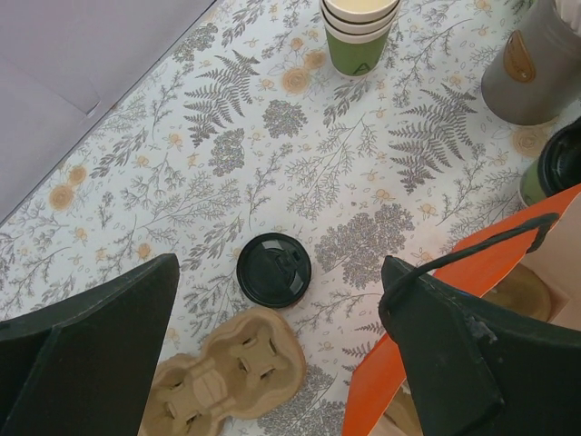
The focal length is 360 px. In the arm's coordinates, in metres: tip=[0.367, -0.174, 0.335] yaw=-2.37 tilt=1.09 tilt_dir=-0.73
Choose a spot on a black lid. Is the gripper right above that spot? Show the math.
Black lid: pixel (273, 268)
Where the gripper would land: (316, 285)
Offset right in the image ~ -0.052 m
Offset up in the image ~ 0.020 m
Image right, in the arm's axes = (cos(yaw), sin(yaw)) = (cos(-2.37), sin(-2.37)) = (-0.717, -0.697)
Image up, in the arm's axes = (-sin(yaw), cos(yaw)) = (0.697, -0.717)
Move = offset right * image right + offset up * image up = -0.052 * (-0.717, -0.697) + 0.020 * (0.697, -0.717) = (0.051, 0.022) m
New position = tip + move = (0.367, -0.174) + (0.051, 0.022) = (0.418, -0.152) m
Length of the move = sqrt(0.051**2 + 0.022**2) = 0.056 m
Lined up (within 0.02 m)? 0.056 >= 0.02, so no
